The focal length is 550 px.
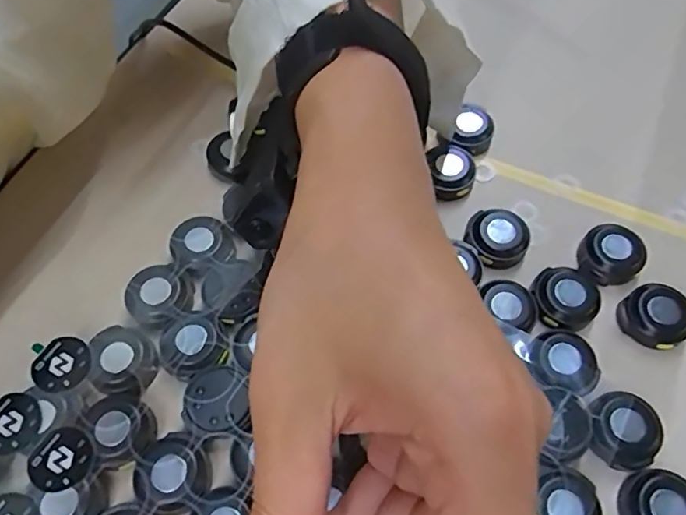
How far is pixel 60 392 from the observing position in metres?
0.231

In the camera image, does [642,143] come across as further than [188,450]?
Yes

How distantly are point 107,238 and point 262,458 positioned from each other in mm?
210

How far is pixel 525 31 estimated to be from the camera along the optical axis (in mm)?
581

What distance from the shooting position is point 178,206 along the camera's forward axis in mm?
299

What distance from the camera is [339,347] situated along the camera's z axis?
124 millimetres

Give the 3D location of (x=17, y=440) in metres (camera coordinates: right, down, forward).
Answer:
(-0.131, 0.074, 0.220)

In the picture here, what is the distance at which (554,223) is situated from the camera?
290mm

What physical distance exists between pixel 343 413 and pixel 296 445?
0.52 inches

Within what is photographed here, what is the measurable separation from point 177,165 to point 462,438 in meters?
0.249

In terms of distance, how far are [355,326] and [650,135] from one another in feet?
1.982

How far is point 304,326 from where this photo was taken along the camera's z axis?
0.422 ft

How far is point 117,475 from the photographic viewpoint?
8.90 inches

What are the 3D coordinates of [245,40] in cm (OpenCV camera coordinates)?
(-4.2, -9.3, 24.0)

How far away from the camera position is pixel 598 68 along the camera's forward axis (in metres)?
0.570

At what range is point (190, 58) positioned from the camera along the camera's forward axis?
0.336 metres

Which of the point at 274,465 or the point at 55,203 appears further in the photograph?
the point at 55,203

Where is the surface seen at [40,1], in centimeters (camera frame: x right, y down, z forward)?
(-13.5, -11.4, 25.0)

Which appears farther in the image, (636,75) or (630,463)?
(636,75)

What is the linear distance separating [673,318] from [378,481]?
0.568 ft

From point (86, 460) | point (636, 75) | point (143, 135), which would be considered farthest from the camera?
point (636, 75)

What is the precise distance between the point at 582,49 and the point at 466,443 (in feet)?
1.840

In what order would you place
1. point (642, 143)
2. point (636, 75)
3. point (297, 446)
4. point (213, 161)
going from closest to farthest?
point (297, 446), point (213, 161), point (636, 75), point (642, 143)
